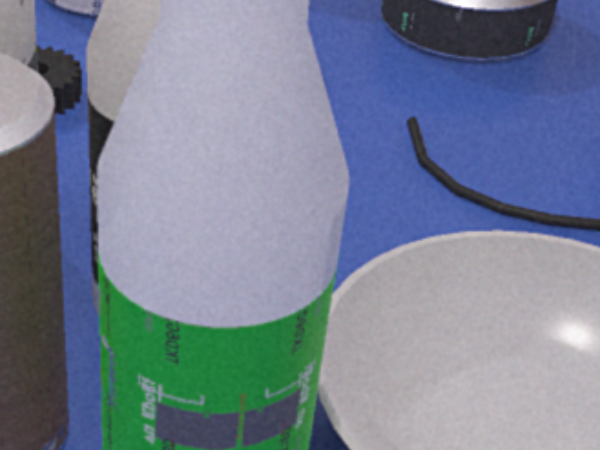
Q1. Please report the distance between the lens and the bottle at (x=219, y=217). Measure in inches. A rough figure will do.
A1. 10 in

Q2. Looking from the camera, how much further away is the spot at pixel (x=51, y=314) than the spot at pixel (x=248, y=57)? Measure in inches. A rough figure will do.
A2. 4 in

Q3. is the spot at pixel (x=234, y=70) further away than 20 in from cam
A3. no

